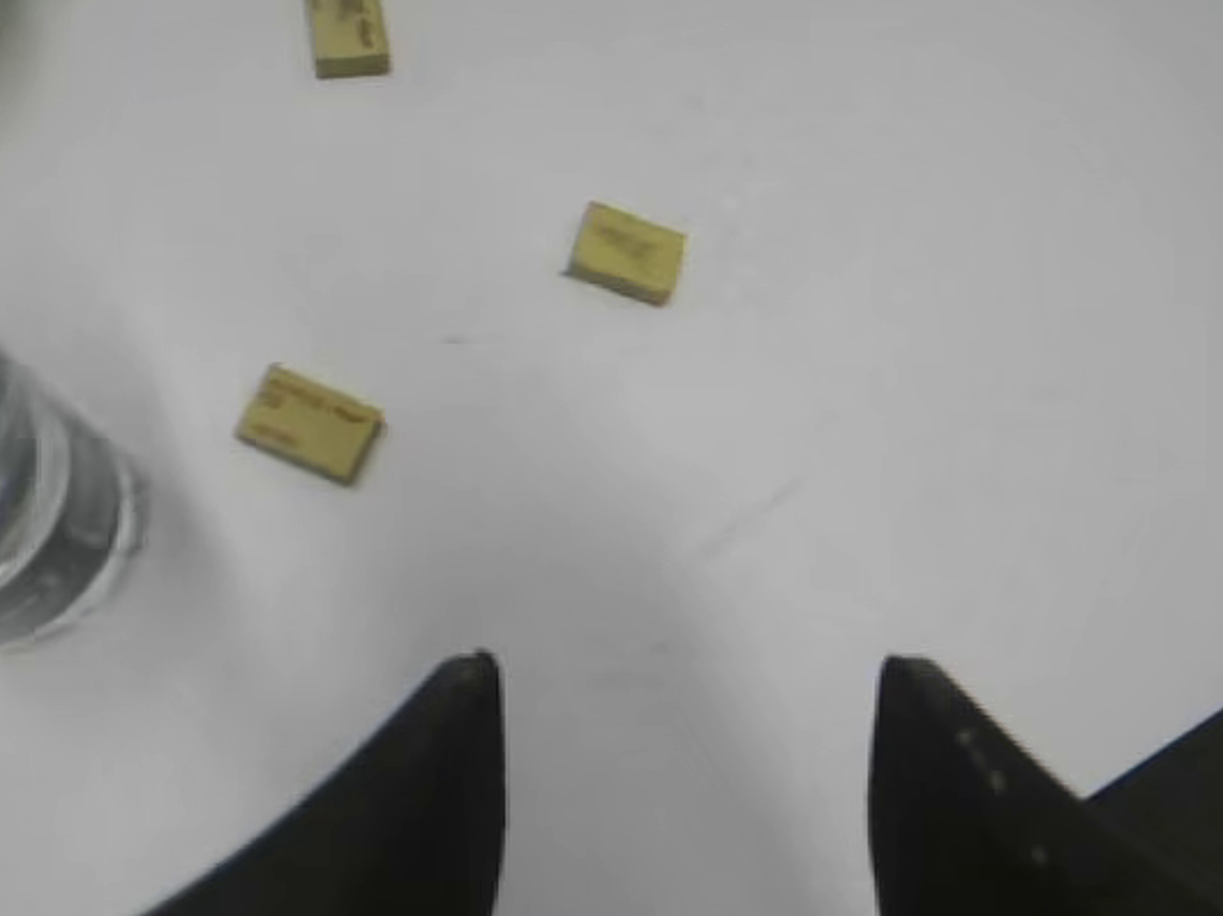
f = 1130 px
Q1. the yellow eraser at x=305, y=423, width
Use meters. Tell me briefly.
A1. Width-wise, the yellow eraser at x=305, y=423 comes in at 0.021 m.

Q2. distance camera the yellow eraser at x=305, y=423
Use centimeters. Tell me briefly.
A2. Looking through the camera, the yellow eraser at x=305, y=423 is about 29.9 cm away.

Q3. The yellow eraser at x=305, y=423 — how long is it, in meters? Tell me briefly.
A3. End to end, the yellow eraser at x=305, y=423 spans about 0.033 m.

